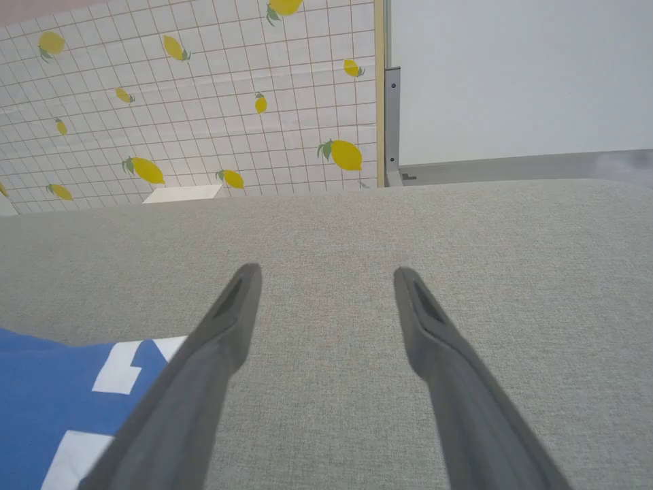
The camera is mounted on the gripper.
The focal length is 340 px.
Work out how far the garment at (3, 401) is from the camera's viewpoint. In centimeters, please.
17.5 centimeters, roughly.
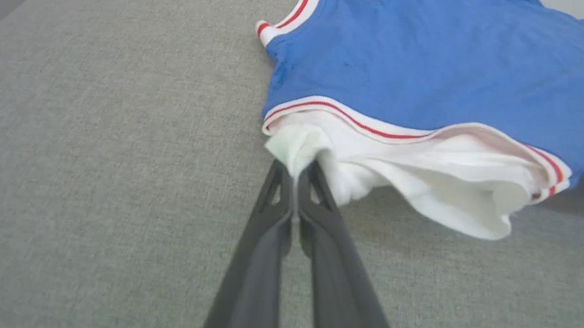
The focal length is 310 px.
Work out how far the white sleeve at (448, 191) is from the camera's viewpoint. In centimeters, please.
13.6 centimeters, roughly.
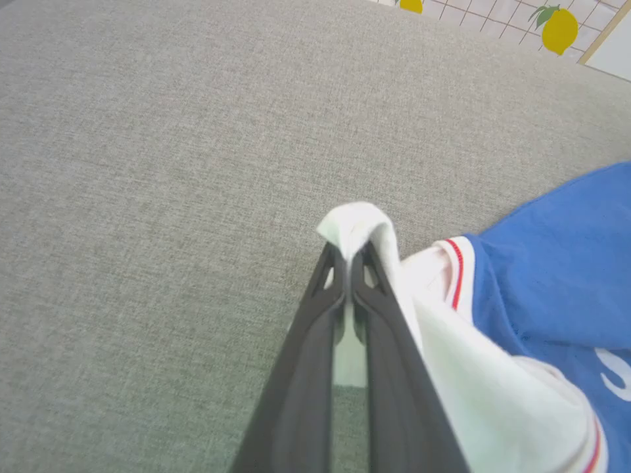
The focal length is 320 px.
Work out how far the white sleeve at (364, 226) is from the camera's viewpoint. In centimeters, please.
9.7 centimeters, roughly.
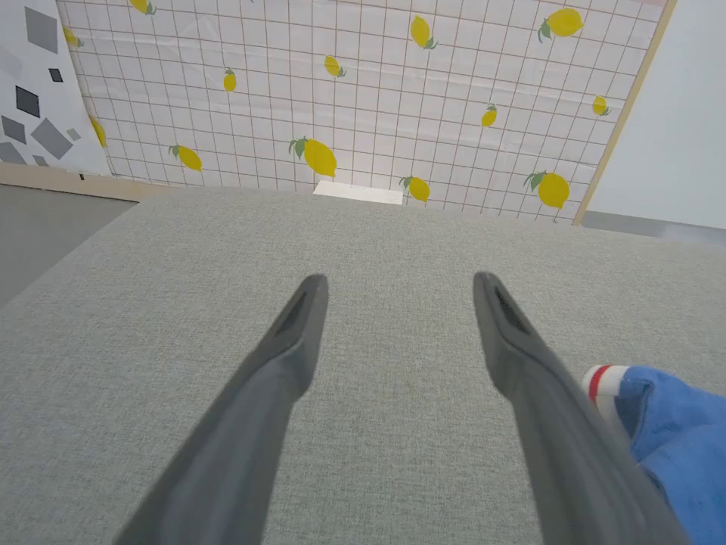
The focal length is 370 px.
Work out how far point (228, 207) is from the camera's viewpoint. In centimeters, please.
41.6 centimeters, roughly.
